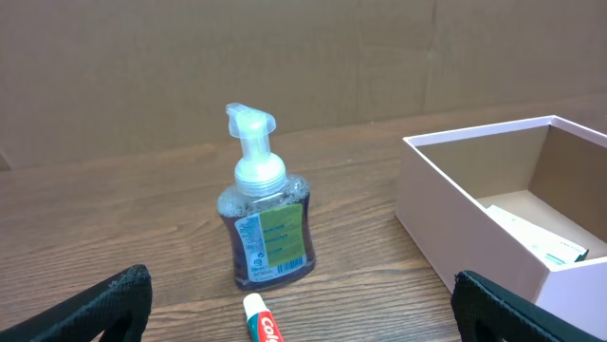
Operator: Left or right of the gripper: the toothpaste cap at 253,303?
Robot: Left.
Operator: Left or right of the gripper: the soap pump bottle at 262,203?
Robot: Left.
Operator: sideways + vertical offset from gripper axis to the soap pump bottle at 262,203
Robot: Left: 3.4 cm, down: 6.2 cm.
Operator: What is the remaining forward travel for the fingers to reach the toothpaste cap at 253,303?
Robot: 11.7 cm.
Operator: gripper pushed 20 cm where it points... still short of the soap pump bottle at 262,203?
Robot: No.
